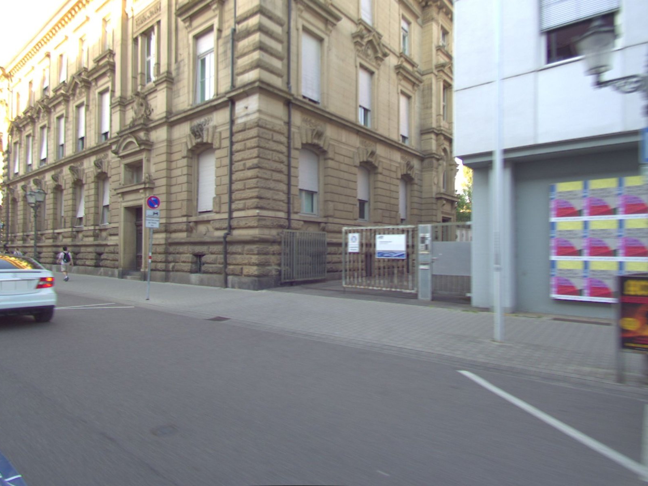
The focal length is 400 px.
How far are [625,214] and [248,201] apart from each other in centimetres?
1092

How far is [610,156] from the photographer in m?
8.85

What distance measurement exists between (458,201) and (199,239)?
60.7ft

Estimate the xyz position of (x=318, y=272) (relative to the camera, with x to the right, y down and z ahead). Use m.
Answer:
(-0.23, 1.20, 17.00)

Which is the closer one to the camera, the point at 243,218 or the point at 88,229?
the point at 243,218

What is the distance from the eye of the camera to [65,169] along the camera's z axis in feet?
87.1

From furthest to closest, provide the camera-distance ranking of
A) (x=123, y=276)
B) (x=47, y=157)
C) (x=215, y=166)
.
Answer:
1. (x=47, y=157)
2. (x=123, y=276)
3. (x=215, y=166)

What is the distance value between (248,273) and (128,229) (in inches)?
386

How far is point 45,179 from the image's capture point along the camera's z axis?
29068mm

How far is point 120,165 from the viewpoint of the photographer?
68.6 feet

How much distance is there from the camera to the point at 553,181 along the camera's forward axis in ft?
31.0

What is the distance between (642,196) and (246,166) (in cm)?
1148

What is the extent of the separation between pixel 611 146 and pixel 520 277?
10.6ft

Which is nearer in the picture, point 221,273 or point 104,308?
point 104,308

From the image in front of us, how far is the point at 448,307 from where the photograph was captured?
1045 cm

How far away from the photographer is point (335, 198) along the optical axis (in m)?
18.5

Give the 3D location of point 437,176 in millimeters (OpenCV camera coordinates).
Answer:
(7208, -4089, 26191)

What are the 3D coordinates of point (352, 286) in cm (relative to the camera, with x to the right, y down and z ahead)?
(111, 165, 1574)

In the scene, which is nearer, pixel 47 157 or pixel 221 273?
pixel 221 273

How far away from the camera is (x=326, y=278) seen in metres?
17.2

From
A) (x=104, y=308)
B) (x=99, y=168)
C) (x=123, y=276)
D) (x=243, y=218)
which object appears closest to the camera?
(x=104, y=308)

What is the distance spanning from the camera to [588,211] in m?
8.94

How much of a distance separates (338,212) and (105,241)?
13582mm
